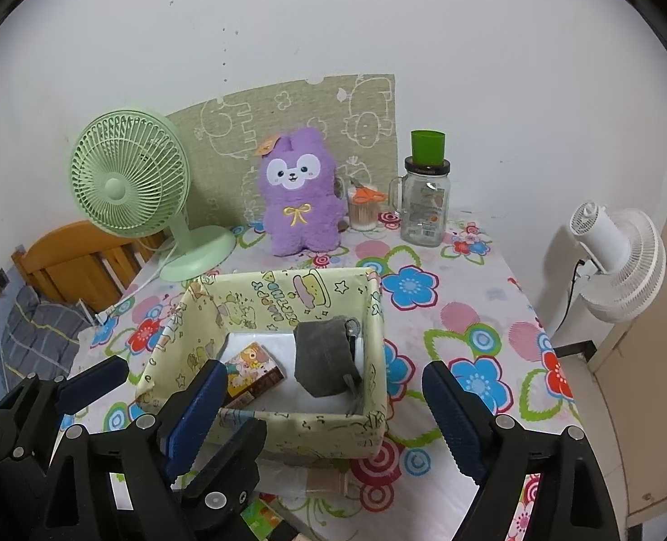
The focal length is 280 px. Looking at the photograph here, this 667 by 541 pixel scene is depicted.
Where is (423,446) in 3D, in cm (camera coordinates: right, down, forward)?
(8.5, 15.9, 20.7)

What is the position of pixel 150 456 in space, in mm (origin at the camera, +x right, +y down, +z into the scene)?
(-51, 51, 52)

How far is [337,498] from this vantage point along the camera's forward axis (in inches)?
6.98

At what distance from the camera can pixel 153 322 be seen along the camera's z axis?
0.375 m

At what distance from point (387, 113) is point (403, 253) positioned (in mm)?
261

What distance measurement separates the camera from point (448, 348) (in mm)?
290

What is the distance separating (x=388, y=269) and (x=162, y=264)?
0.410 metres

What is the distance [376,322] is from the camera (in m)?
0.212

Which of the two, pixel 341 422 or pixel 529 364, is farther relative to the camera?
pixel 529 364

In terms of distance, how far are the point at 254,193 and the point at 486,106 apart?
508 mm

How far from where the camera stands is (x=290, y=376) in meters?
0.276

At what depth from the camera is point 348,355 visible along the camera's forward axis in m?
0.239

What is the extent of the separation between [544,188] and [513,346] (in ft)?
1.490

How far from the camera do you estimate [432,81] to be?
0.397 metres

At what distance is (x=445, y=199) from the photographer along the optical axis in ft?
1.309

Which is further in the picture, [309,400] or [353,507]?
[309,400]

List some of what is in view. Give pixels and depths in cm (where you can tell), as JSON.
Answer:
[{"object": "grey folded cloth", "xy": [324, 357], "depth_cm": 24.2}, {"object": "cartoon tissue pack", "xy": [254, 377], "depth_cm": 24.8}, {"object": "pale yellow patterned box", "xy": [308, 431], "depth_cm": 15.2}, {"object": "green desk fan", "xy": [136, 192], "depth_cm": 30.8}, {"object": "purple plush rabbit", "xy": [301, 194], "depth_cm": 43.0}, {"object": "glass jar", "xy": [423, 206]}]

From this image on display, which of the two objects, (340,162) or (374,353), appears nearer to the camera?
(374,353)
